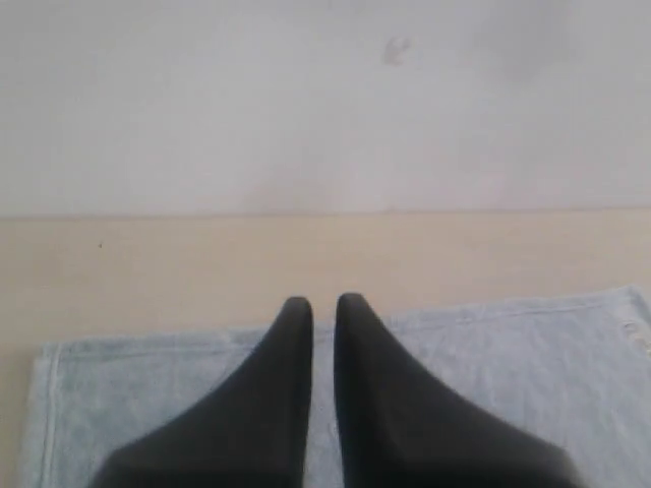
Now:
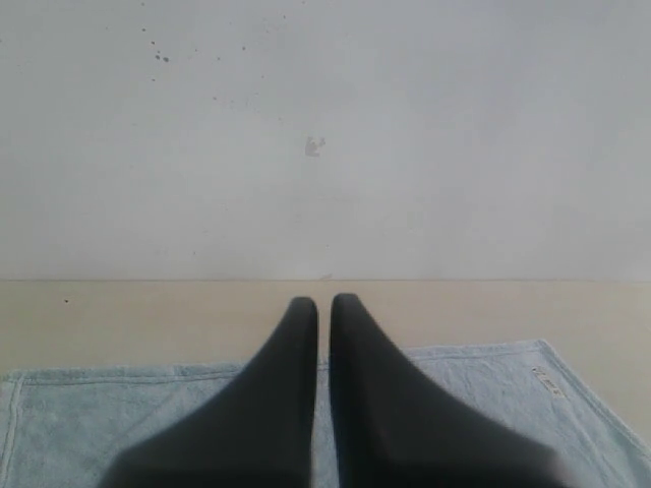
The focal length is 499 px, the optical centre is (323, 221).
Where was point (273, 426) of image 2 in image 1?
on the gripper
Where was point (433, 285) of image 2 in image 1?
[506, 219]
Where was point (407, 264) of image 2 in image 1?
[479, 197]
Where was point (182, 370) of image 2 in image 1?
[238, 336]
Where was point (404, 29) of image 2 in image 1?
out of view
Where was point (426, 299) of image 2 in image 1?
[499, 238]
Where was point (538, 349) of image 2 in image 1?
[629, 299]
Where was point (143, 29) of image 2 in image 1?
out of view
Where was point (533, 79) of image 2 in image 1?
out of view
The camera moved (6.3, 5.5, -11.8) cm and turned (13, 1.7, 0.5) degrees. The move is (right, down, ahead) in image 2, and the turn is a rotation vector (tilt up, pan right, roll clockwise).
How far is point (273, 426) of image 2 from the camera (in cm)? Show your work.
Same point in image 1: it moves with the camera, so can't triangulate
Depth ≈ 6.3 cm
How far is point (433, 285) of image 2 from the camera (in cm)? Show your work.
Same point in image 1: (506, 219)
Lens distortion: small
With the camera's turn undone = (506, 219) rotated by (-13, -1.7, -0.5) degrees = (494, 332)
Parallax in x = 494 - 433 = 61 px
Pixels from centre = 494 - 323 = 171 px
Depth = (focal length * move right - pixels from centre * move ahead) / parallax = (499 * 6.3 - 171 * (-11.8)) / 61 = (3143.7 - (-2017.8)) / 61 = 5161.5 / 61 = 84.6 cm
